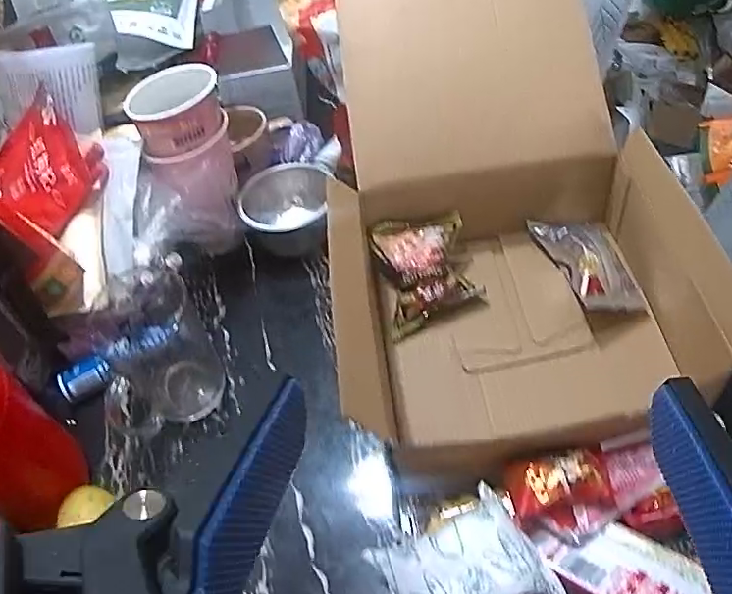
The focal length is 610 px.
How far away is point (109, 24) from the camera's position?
0.542 m

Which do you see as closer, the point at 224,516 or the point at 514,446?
the point at 224,516

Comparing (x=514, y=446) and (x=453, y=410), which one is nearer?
(x=514, y=446)

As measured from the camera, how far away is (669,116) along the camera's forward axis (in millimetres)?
1450

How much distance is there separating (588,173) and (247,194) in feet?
1.047

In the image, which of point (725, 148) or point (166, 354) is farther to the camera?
point (725, 148)

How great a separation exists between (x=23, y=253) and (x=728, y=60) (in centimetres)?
198.3

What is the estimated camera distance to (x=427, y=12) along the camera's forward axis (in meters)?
0.482

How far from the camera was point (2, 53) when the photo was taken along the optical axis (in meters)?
0.507

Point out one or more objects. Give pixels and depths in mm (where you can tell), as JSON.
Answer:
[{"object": "steel bowl", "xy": [285, 211]}, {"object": "open cardboard box", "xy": [682, 276], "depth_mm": 403}, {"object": "red-brown snack pack", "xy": [422, 272], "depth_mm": 484}, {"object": "red bottle", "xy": [5, 444], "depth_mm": 357}, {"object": "silver snack pack", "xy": [589, 265], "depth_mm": 458}, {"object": "glass jar", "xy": [172, 356]}]

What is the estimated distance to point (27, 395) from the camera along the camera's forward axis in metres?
0.405

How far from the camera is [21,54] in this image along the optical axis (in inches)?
19.89

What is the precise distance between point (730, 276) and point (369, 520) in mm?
300

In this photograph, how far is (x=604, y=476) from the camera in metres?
0.337

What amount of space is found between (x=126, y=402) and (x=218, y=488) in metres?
0.459

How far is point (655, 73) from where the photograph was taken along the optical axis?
1.714 meters

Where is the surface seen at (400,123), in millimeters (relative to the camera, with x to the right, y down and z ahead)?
(27, -144, 487)

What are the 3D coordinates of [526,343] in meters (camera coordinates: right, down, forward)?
(0.128, 0.039, 0.475)
